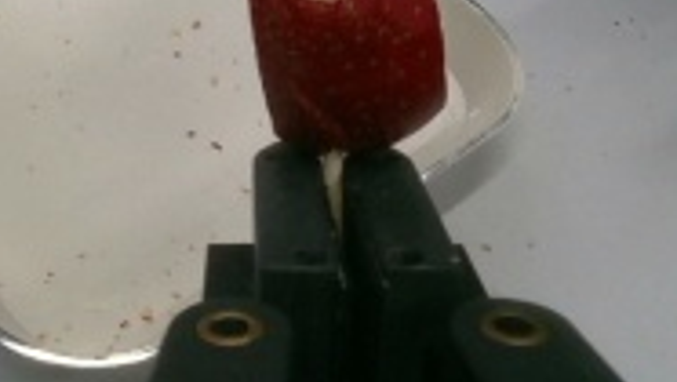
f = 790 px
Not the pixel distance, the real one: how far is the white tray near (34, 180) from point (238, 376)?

124 mm.

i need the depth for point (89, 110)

185 mm.

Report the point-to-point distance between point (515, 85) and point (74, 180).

110 mm.

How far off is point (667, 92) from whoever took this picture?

247 mm.

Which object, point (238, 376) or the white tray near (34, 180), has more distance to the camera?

The white tray near (34, 180).

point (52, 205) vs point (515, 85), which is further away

Point (515, 85).

